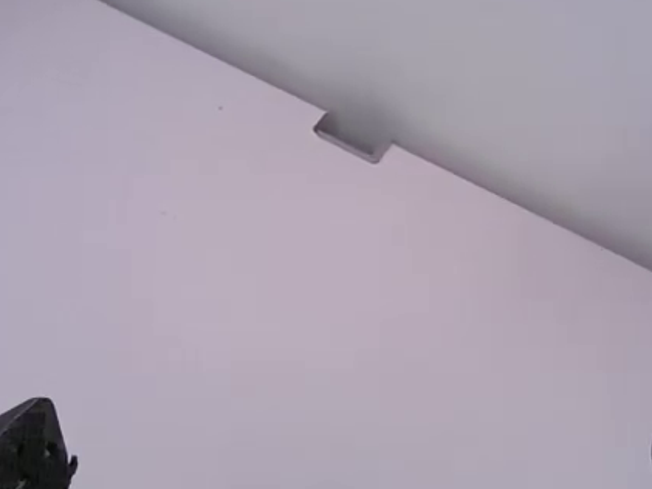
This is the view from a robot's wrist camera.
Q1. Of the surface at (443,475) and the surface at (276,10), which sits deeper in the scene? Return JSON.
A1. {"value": "surface at (276,10)"}

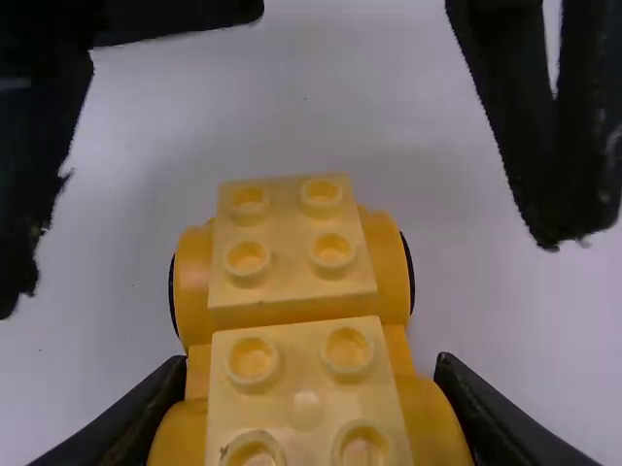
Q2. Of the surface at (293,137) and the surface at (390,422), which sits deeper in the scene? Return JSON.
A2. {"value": "surface at (293,137)"}

